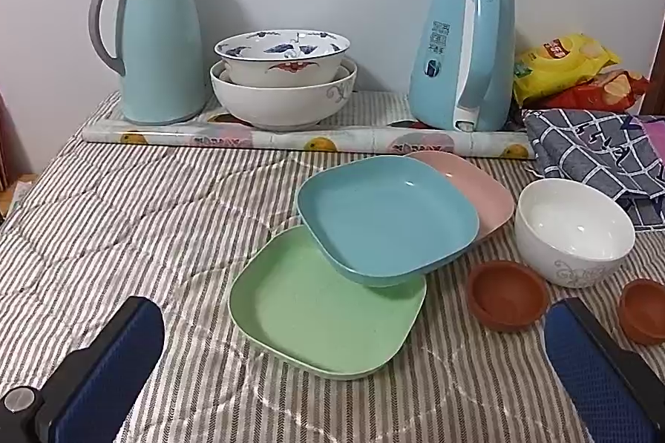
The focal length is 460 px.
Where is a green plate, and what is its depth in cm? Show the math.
Pixel: (332, 326)
Opposite edges: (241, 271), (404, 339)
Span in the image = sqrt((404 - 241)^2 + (339 - 271)^2) = 177 px
Actual span ≈ 14.3 cm
Distance from the camera = focal length * actual span / span in the image = 460 * 14.3 / 177 = 37.2 cm
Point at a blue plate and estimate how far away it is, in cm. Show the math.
Pixel: (390, 219)
Opposite edges: (319, 245), (454, 187)
Span in the image = sqrt((454 - 319)^2 + (245 - 187)^2) = 147 px
Actual span ≈ 13.5 cm
Distance from the camera = focal length * actual span / span in the image = 460 * 13.5 / 147 = 42.2 cm
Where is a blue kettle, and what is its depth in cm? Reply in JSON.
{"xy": [159, 38], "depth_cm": 53.6}
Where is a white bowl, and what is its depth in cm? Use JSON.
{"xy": [575, 232], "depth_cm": 42.8}
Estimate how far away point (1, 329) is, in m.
0.300
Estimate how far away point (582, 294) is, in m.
0.387
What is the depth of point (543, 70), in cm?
62.3
